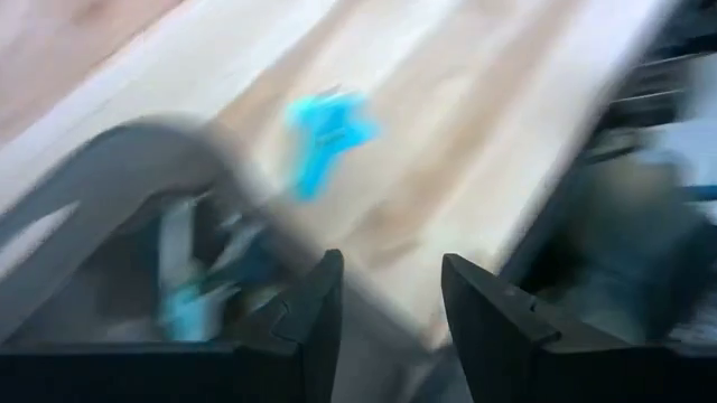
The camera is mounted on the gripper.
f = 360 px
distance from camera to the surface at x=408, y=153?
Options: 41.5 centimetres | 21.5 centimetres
21.5 centimetres
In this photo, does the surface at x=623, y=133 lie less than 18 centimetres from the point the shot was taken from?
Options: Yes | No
No
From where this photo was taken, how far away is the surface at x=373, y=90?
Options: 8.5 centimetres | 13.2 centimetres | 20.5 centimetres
20.5 centimetres
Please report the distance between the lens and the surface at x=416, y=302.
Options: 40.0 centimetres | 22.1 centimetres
22.1 centimetres
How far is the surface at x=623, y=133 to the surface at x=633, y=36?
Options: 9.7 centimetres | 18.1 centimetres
9.7 centimetres
